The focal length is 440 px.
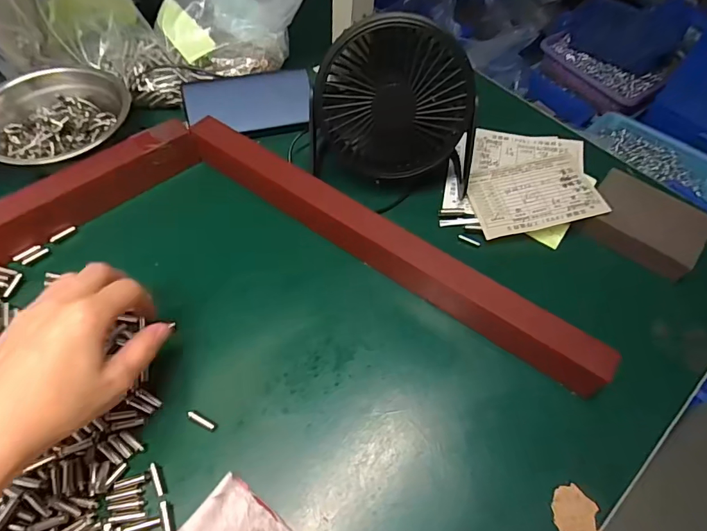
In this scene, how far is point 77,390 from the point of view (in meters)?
0.238

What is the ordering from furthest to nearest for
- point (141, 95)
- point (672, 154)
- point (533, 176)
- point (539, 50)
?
point (539, 50) → point (672, 154) → point (141, 95) → point (533, 176)

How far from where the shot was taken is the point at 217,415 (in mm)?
307

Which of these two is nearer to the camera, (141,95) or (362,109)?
(362,109)

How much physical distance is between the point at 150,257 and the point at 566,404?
350mm

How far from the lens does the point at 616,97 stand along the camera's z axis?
1.372 metres

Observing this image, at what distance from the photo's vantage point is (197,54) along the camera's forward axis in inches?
18.14

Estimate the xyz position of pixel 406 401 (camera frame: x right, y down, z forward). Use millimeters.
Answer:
(38, 98, 311)

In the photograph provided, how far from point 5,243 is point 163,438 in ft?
0.711

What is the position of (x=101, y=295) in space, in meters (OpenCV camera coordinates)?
(-0.146, 0.018, 0.261)

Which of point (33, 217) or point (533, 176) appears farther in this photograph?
point (533, 176)

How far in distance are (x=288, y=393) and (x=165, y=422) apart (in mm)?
84

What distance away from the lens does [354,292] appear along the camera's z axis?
14.17 inches

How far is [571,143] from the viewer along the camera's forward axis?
0.443 m

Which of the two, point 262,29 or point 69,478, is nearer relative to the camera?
point 69,478

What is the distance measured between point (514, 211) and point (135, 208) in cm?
34.1

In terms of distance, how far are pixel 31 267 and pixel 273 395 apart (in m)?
0.232

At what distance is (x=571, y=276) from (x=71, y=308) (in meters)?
0.377

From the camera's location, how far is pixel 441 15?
1.517 m

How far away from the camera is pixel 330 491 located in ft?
0.916

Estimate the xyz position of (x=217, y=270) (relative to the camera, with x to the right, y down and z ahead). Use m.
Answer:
(-0.115, 0.005, 0.378)

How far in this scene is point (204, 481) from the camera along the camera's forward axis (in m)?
0.286

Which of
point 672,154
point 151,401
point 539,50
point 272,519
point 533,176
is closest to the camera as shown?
point 272,519
